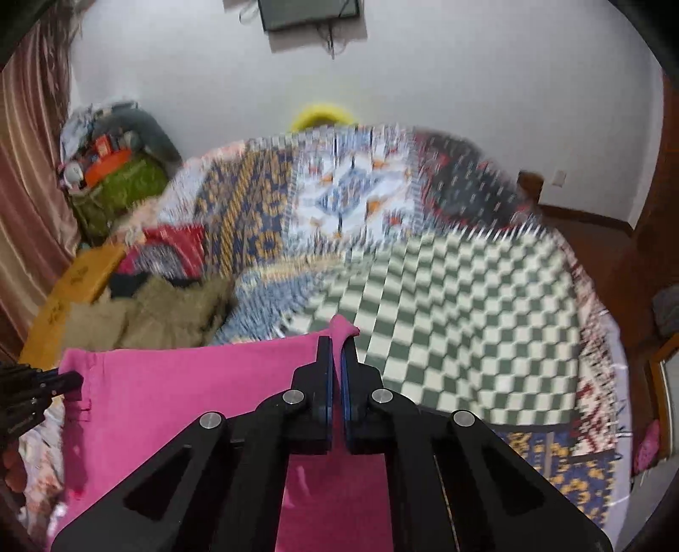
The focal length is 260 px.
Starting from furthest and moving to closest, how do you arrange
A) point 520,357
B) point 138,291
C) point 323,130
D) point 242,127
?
point 242,127, point 323,130, point 138,291, point 520,357

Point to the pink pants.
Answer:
(191,390)

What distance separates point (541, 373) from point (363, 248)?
0.820 feet

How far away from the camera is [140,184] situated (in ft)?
3.63

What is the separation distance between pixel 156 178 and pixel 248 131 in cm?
64.4

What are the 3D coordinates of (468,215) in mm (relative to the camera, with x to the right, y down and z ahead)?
(172, -84, 292)

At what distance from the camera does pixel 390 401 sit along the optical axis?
7.6cm

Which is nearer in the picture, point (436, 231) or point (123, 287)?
point (436, 231)

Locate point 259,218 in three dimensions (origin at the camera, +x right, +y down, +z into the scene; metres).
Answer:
(-0.122, -0.105, 0.424)

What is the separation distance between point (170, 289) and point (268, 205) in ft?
0.70

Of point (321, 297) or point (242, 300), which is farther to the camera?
point (242, 300)

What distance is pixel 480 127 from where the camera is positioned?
93.0 cm

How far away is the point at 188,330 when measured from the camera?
0.27 metres

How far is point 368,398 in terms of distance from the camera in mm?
79

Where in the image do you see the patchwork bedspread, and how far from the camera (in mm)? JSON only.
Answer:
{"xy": [458, 306], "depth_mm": 238}

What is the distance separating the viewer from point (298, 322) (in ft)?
0.66

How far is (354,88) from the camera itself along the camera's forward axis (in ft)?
3.02

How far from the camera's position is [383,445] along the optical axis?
66 mm

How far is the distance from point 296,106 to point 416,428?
129.2 centimetres
